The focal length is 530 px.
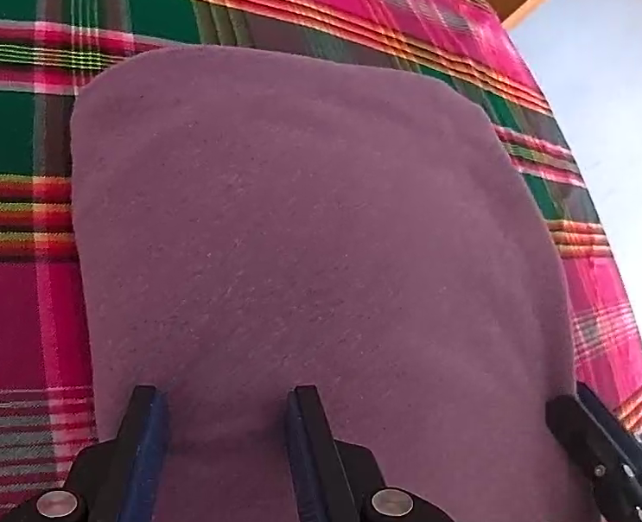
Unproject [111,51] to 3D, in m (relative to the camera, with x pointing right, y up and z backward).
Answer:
(-0.082, 0.086, -0.193)

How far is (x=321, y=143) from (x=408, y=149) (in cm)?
4.5

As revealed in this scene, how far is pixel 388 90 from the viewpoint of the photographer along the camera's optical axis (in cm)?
21.2

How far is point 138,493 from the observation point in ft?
0.265

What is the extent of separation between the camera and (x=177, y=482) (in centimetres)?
11.5

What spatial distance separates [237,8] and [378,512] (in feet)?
0.818

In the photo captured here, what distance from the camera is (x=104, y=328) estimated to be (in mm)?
125

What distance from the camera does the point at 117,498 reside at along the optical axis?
0.243 feet

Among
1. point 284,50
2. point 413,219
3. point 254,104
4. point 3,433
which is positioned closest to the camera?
point 3,433

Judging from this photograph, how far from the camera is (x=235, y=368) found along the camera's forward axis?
0.131m

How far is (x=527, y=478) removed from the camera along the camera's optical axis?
0.623 ft

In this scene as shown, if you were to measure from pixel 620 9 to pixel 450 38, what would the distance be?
98.8cm

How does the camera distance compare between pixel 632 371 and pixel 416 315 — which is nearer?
pixel 416 315

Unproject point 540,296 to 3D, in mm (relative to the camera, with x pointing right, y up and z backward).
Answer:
(99, -15, -225)

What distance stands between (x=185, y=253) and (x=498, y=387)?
12.7 centimetres

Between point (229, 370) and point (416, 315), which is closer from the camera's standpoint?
point (229, 370)

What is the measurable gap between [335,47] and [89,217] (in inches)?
7.87

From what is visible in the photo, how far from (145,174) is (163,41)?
10.2cm

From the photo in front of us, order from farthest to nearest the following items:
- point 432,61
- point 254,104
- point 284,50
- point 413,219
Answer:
point 432,61 > point 284,50 > point 413,219 > point 254,104

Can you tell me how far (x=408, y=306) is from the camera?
0.556 feet

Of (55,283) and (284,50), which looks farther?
(284,50)

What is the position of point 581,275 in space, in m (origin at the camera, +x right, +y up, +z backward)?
(0.193, -0.010, -0.360)

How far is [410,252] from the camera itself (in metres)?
0.179
